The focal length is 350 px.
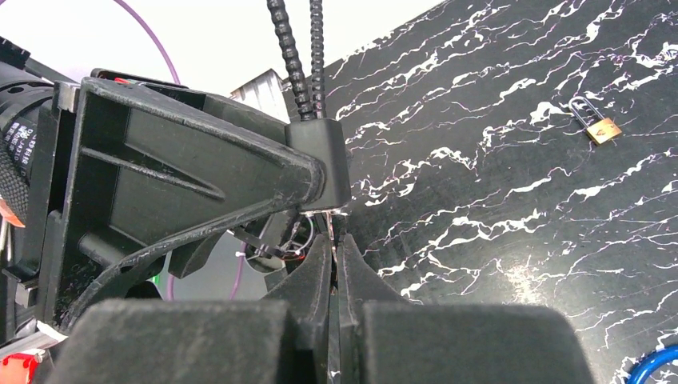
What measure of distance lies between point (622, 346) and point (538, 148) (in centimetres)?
25.4

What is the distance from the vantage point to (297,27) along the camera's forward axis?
0.580 meters

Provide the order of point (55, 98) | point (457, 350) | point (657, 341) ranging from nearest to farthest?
point (457, 350) → point (55, 98) → point (657, 341)

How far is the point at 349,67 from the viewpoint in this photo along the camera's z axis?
0.612 m

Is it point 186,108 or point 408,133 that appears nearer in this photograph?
point 186,108

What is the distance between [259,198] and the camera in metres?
0.118

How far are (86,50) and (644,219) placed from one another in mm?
788

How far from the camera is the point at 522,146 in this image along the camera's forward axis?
0.481 m

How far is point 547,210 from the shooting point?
450 mm

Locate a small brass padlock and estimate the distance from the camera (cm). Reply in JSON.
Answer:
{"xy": [596, 128], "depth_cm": 44.7}

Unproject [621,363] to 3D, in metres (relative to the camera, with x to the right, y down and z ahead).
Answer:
(0.316, 0.188, 0.385)

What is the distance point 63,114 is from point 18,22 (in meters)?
0.505

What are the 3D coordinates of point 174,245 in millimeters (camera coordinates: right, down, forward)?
(-60, 18, 125)

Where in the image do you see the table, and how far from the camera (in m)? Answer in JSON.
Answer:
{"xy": [480, 200], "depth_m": 0.481}

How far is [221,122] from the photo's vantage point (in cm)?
11.8

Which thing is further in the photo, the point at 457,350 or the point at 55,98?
the point at 55,98

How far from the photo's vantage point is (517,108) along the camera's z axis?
0.497 meters

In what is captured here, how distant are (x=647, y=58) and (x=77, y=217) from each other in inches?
25.03

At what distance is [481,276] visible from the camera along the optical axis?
17.90 inches
